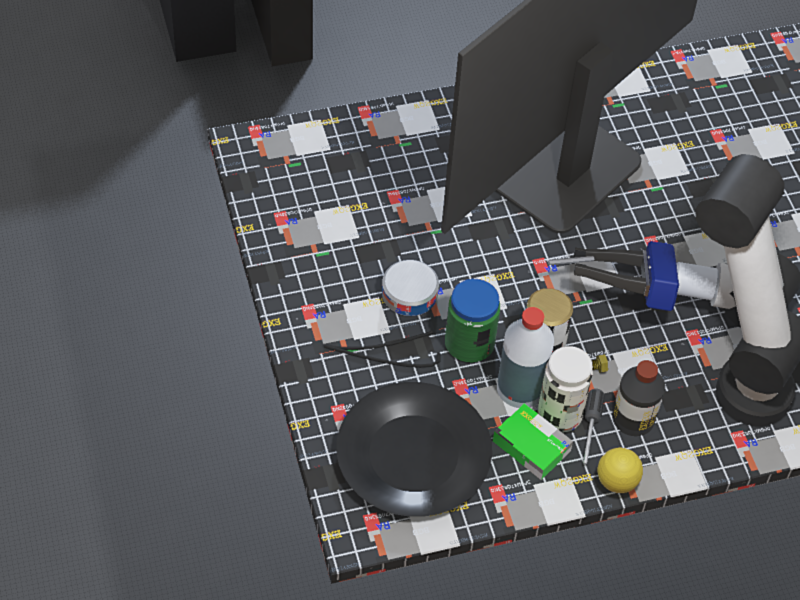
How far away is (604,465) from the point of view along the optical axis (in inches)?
95.26

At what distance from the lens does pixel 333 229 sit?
2705 mm

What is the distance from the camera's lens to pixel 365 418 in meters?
2.493

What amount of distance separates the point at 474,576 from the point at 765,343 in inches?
39.48

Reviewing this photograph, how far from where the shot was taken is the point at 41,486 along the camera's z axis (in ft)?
10.817

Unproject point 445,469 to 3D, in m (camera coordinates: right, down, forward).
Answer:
(0.064, 0.240, 2.459)

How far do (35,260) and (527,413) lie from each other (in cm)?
147.7

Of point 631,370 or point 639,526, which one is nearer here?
point 631,370

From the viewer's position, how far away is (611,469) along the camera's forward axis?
2.410m

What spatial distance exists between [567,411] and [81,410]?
1.277 metres

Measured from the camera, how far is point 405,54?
3.985 metres

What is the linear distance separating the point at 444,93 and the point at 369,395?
0.618m

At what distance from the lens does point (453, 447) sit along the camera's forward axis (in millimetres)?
2481

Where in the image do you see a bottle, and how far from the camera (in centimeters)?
[525,359], 242.5 centimeters

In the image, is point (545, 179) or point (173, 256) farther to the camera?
point (173, 256)

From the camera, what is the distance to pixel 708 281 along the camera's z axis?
100.40 inches

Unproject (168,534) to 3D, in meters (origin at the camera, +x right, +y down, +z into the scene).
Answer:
(-0.432, 0.438, 3.249)

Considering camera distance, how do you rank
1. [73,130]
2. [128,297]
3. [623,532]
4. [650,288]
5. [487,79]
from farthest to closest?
[73,130] → [128,297] → [623,532] → [650,288] → [487,79]
